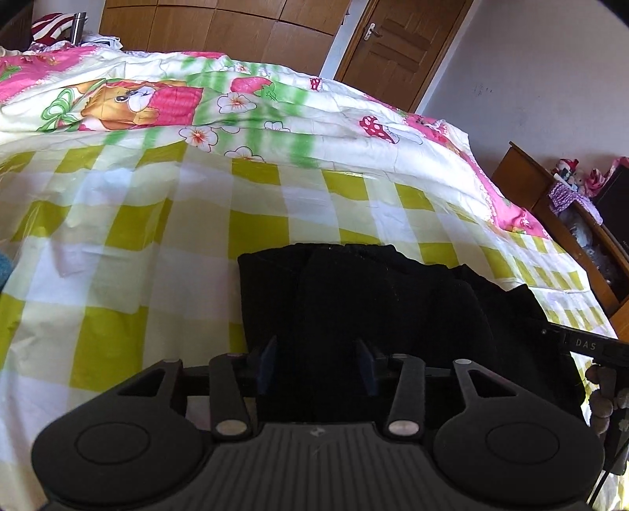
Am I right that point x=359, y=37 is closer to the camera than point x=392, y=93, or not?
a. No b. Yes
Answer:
b. Yes
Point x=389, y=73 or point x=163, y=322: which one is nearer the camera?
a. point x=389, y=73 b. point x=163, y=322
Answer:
b. point x=163, y=322
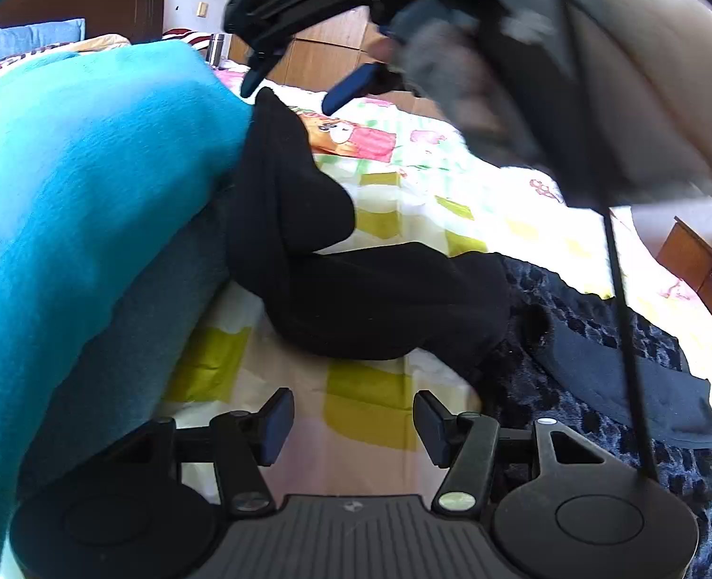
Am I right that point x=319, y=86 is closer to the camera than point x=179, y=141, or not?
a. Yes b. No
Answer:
b. No
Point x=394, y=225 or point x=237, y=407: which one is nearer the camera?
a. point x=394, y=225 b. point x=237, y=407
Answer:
b. point x=237, y=407
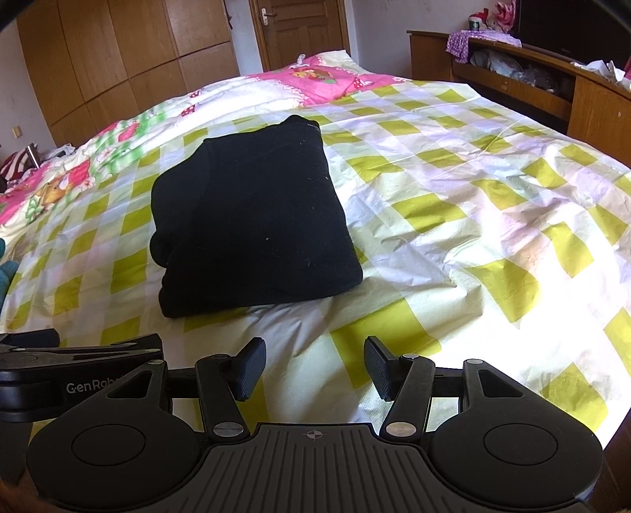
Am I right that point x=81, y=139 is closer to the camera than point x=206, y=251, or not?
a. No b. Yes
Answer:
a. No
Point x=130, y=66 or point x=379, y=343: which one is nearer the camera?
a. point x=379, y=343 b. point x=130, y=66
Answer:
a. point x=379, y=343
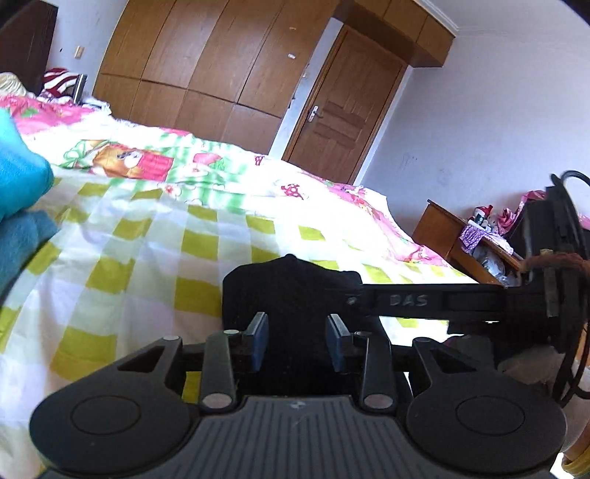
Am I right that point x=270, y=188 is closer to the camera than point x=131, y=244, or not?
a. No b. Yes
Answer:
a. No
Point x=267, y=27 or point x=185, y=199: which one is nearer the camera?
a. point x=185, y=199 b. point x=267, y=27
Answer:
a. point x=185, y=199
